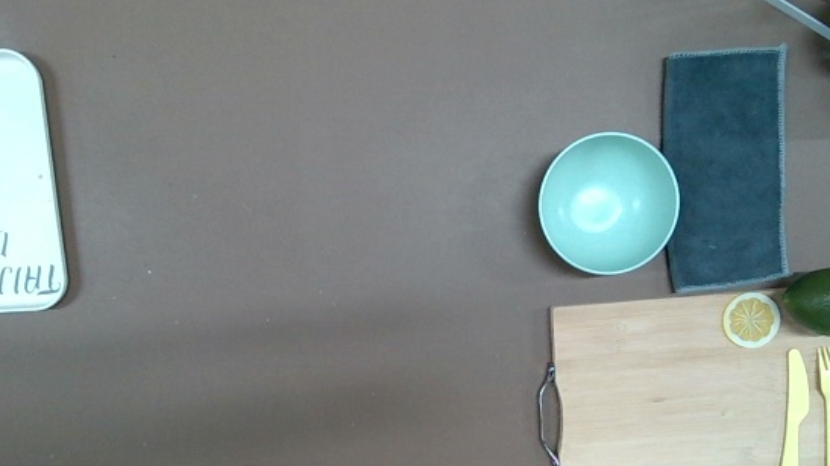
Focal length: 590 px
1. Relative position in the image: is the slice located at column 753, row 318 right or left of the plate located at column 3, row 236?
A. right B. left
A. right
2. Considering only width, is the slice located at column 753, row 318 narrow enough to pass between fingers opened to 6 inches?
A. Yes B. No
A. Yes
3. quick one: in the image, would the slice located at column 753, row 318 go down or up to get to the plate located at column 3, row 236?
A. down B. up
B. up
